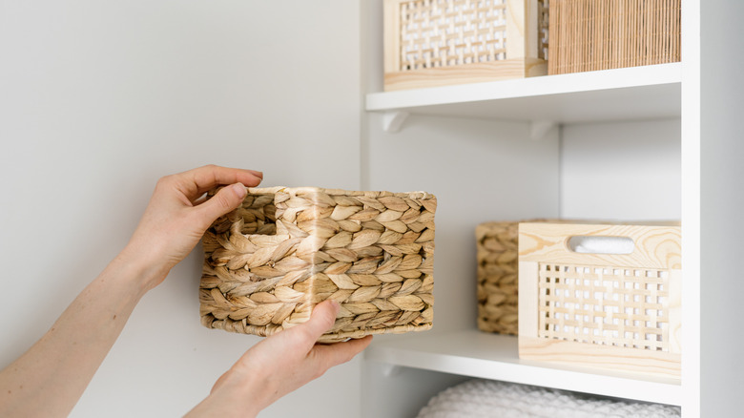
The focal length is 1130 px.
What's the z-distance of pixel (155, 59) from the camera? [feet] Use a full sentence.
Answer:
The photo places pixel (155, 59) at a depth of 4.3 feet.
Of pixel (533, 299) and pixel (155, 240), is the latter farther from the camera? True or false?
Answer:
False.
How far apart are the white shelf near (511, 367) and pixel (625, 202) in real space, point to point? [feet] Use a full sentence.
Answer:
The real-world distance between the white shelf near (511, 367) and pixel (625, 202) is approximately 1.6 feet.
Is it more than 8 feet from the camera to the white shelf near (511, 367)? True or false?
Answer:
False.
